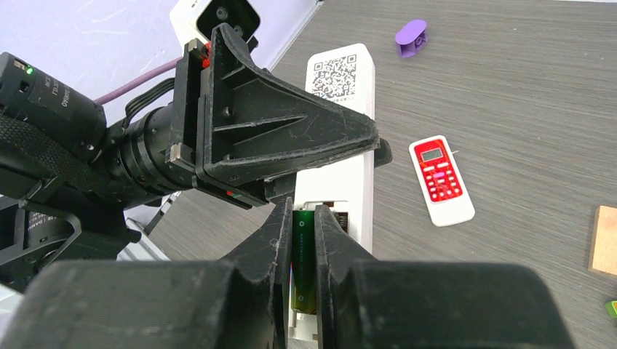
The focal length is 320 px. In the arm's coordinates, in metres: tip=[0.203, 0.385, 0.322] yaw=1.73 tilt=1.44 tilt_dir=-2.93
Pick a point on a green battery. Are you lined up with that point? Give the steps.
Green battery: at (303, 297)
Going straight down, the gripper lands at: (403, 308)
Error right in the picture ≈ 0.001 m
Error up in the picture ≈ -0.039 m, ignoring height (the point only appears above the landing spot because of the viewpoint)
Picture right, in the arm's axes = (cos(yaw), sin(yaw)) = (cos(1.73), sin(1.73)) = (-0.159, 0.987)
Picture up, in the arm's axes = (-sin(yaw), cos(yaw)) = (-0.987, -0.159)
Move = error right × picture right + error up × picture up = 0.001 × (-0.159, 0.987) + (-0.039) × (-0.987, -0.159) = (0.038, 0.007) m
Goal = tip + move = (0.203, 0.385) + (0.038, 0.007) = (0.241, 0.392) m
Distance to move = √(0.038² + 0.007²) = 0.039 m
Lined up (within 0.02 m)? 0.039 ≥ 0.02, so no
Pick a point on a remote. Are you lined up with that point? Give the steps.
Remote: at (444, 190)
Going straight down, the gripper lands at: (403, 308)
Error right in the picture ≈ 0.077 m
Error up in the picture ≈ 0.142 m
Picture right, in the arm's axes = (cos(yaw), sin(yaw)) = (cos(1.73), sin(1.73)) = (-0.159, 0.987)
Picture up, in the arm's axes = (-sin(yaw), cos(yaw)) = (-0.987, -0.159)
Move = error right × picture right + error up × picture up = 0.077 × (-0.159, 0.987) + 0.142 × (-0.987, -0.159) = (-0.152, 0.053) m
Goal = tip + move = (0.203, 0.385) + (-0.152, 0.053) = (0.051, 0.438) m
Distance to move = √((-0.152)² + 0.053²) = 0.161 m
Lined up (within 0.02 m)? 0.161 ≥ 0.02, so no
